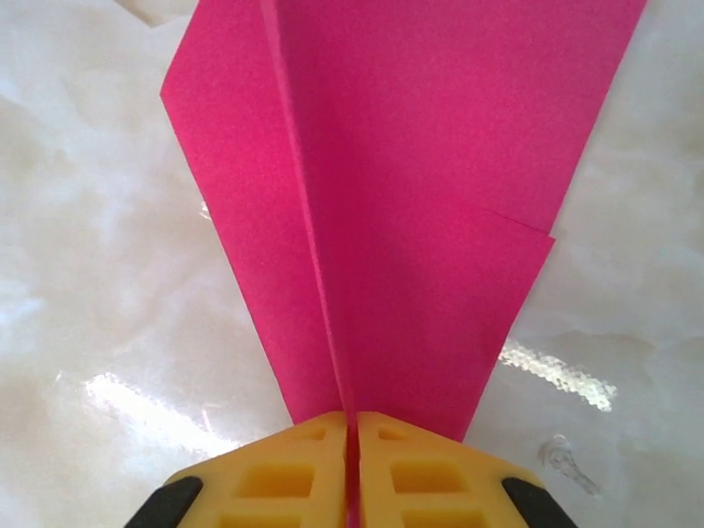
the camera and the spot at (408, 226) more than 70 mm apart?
yes

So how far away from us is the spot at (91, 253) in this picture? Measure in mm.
103 mm

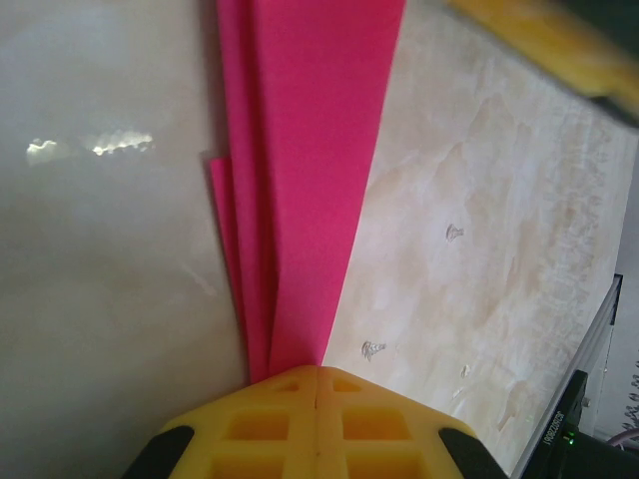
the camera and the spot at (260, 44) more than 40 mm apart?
yes

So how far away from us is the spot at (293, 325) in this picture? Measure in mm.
85 mm

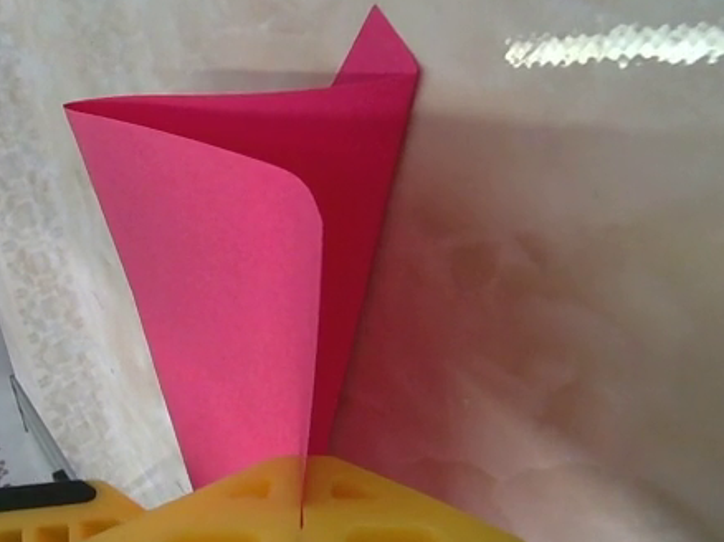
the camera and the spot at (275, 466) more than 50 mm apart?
yes

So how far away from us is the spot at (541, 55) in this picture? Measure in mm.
79 mm

